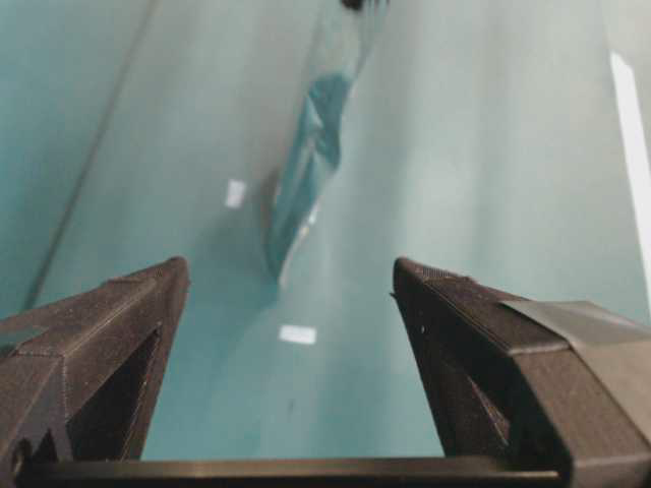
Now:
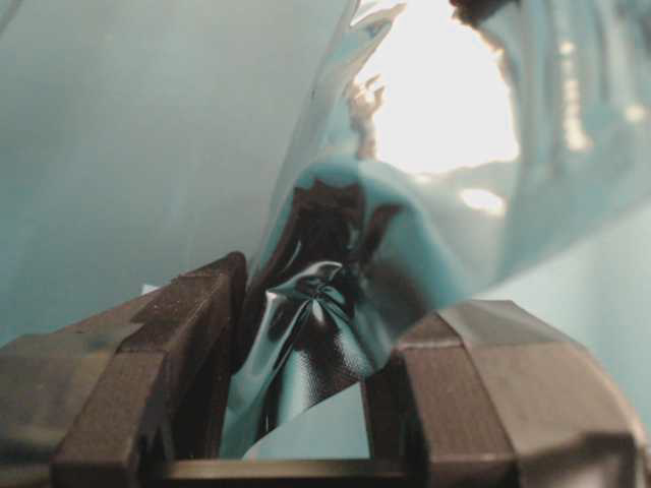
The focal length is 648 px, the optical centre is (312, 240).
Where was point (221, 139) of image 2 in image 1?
[285, 130]
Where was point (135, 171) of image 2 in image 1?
[244, 145]
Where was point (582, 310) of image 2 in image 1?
[472, 213]
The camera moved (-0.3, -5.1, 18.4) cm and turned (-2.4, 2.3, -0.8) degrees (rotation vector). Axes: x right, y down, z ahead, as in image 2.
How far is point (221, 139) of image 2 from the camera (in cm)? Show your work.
In image 1: (285, 130)
Lens distortion: small
Without the rotation = (285, 130) rotated by (2.4, -2.3, 0.8) degrees = (260, 101)
Shift in x = 260 − 221 = 39 px
Pixels from centre = 260 − 312 = -52 px
Depth = (focal length × move right − pixels from centre × move ahead) / shift = (648 × (-0.3) − (-52) × 18.4) / 39 = (-194.4 − (-956.8)) / 39 = 762.4 / 39 = 19.5 cm
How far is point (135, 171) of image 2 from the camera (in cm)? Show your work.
In image 1: (244, 145)
Lens distortion: small
Without the rotation = (244, 145) rotated by (2.4, -2.3, 0.8) degrees = (219, 115)
Shift in x = 219 − 135 = 84 px
Pixels from centre = 219 − 312 = -93 px
Depth = (focal length × move right − pixels from centre × move ahead) / shift = (648 × (-0.3) − (-93) × 18.4) / 84 = (-194.4 − (-1711.2)) / 84 = 1516.8 / 84 = 18.1 cm
